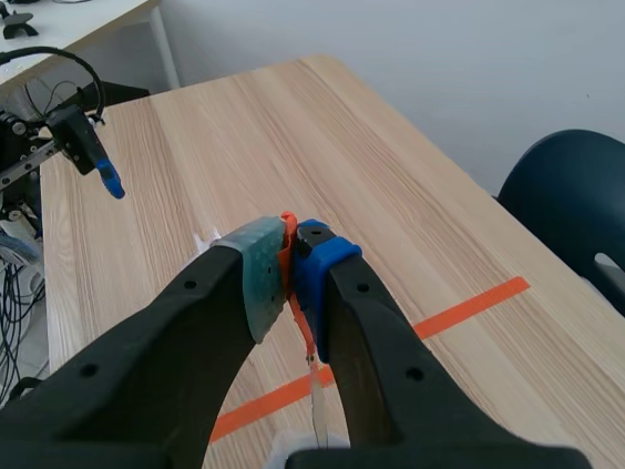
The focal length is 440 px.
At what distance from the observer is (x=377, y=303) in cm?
8.4

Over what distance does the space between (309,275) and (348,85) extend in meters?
0.803

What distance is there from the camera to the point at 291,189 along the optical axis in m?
0.660

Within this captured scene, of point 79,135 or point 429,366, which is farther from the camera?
point 79,135

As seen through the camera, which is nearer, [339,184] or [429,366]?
[429,366]

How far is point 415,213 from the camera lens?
616 mm

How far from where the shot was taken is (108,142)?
75.9 cm

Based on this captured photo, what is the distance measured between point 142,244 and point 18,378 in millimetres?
970

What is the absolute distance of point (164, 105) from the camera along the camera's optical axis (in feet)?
2.715

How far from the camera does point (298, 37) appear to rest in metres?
1.146

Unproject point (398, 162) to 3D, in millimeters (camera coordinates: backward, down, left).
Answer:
(-691, -116, -138)

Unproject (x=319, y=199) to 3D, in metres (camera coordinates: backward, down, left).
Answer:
(-0.643, -0.053, -0.011)

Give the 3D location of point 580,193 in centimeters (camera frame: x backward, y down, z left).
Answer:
(-58.7, -5.7, -37.5)

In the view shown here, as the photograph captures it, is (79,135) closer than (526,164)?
Yes

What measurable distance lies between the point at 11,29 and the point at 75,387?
1.305 meters

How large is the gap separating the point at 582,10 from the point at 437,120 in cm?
40.5

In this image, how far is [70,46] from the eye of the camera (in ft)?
3.364

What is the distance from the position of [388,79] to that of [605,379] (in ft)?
2.905

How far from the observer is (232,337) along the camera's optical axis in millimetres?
100

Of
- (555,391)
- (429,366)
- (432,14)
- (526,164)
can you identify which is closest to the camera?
(429,366)

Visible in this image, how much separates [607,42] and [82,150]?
989mm

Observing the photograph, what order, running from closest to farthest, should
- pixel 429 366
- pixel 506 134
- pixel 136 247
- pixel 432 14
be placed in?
pixel 429 366 → pixel 136 247 → pixel 432 14 → pixel 506 134

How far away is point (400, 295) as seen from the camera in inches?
20.74
